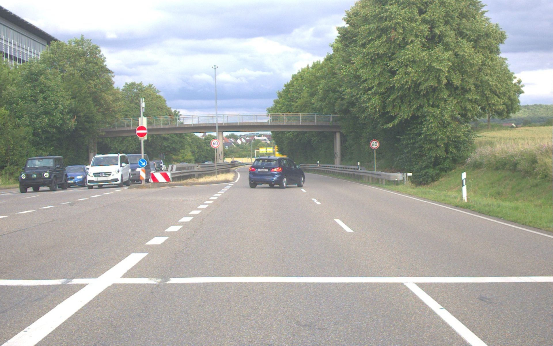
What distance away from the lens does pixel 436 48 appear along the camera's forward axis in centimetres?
5589

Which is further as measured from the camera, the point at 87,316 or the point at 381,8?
the point at 381,8

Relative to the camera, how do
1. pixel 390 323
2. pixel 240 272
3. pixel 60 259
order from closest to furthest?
pixel 390 323 < pixel 240 272 < pixel 60 259

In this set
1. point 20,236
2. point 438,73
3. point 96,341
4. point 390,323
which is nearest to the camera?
point 96,341

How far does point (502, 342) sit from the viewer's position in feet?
26.7

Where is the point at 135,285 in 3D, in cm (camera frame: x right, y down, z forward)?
(-164, 136, 1166)

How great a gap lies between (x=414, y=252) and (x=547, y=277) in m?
3.51

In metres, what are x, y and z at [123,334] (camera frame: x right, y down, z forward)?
(-1.29, 1.40, 8.40)

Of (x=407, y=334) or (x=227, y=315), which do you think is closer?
(x=407, y=334)

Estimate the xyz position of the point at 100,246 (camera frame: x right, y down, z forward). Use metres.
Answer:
(-2.96, 1.30, 16.74)

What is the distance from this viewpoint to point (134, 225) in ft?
72.0

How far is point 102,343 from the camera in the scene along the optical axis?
26.3 feet

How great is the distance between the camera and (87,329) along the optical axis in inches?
342

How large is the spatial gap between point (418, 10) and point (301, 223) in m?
34.4

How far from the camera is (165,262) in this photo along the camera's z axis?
14070 millimetres

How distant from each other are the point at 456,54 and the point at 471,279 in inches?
1646

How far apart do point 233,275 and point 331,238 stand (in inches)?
232

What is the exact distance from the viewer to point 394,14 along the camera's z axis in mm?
53493

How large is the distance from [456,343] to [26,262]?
813cm

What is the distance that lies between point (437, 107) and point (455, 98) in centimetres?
155

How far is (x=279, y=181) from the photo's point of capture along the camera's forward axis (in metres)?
47.4

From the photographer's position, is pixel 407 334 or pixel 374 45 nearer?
pixel 407 334

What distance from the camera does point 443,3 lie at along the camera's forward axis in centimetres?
5503
